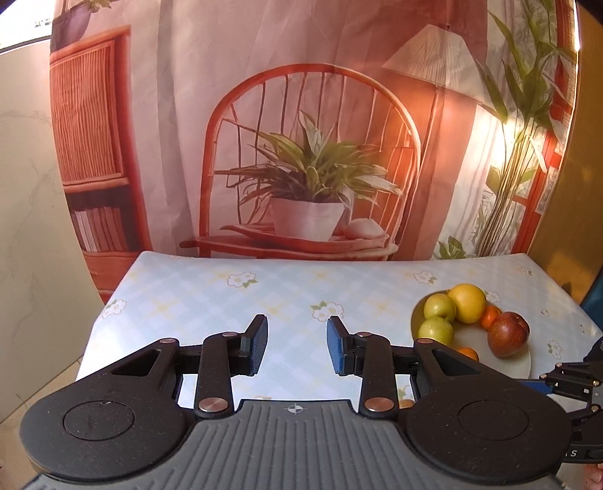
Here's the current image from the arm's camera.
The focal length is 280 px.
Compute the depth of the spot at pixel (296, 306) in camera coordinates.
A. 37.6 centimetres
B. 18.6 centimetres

A

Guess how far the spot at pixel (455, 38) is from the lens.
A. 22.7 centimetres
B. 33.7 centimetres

B

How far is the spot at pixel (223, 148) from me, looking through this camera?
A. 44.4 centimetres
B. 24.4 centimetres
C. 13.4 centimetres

A

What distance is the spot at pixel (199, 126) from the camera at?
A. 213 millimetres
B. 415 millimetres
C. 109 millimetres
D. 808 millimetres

B

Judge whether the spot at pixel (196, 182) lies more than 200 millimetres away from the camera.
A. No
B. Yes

B

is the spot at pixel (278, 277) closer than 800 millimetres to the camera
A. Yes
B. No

A

